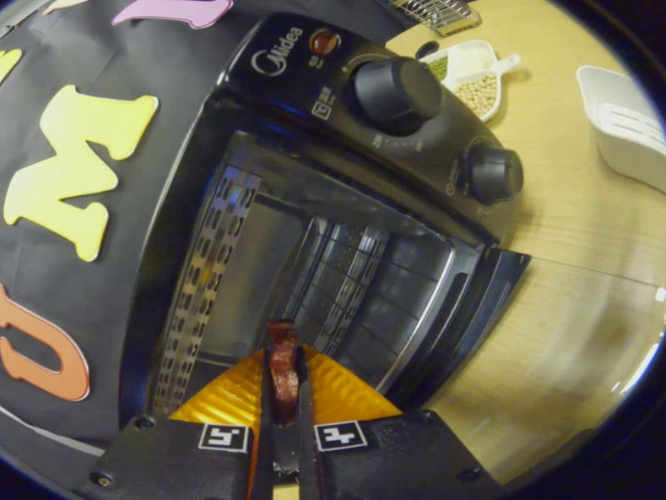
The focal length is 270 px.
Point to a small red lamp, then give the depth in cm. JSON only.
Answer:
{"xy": [324, 41], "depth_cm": 7.2}

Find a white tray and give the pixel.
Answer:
(632, 133)

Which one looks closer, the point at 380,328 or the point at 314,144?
the point at 314,144

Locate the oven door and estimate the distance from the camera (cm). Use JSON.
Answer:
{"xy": [472, 314], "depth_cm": 14.9}

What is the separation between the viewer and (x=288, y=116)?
0.078m

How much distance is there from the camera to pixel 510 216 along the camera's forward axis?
0.487 ft

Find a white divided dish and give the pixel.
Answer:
(473,73)

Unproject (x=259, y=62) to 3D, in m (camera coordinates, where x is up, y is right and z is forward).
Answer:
(0.071, -0.020, 0.066)

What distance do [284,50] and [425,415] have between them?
0.148 meters

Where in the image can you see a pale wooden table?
(573, 213)

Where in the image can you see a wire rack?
(435, 6)

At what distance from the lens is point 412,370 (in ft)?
0.513

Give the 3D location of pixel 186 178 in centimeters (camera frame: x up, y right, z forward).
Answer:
(2.5, -4.4, 7.2)

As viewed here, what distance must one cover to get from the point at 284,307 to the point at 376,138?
0.829 ft

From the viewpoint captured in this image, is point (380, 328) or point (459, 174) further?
point (380, 328)

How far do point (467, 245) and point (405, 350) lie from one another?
84 millimetres

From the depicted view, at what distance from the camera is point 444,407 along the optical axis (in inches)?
6.13

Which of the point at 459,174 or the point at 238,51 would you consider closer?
the point at 238,51

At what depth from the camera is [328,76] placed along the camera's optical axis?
0.253ft

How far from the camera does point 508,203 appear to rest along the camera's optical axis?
0.143 m

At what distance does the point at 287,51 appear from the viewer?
0.068 meters

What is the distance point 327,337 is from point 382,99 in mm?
211

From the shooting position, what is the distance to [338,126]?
0.277 ft
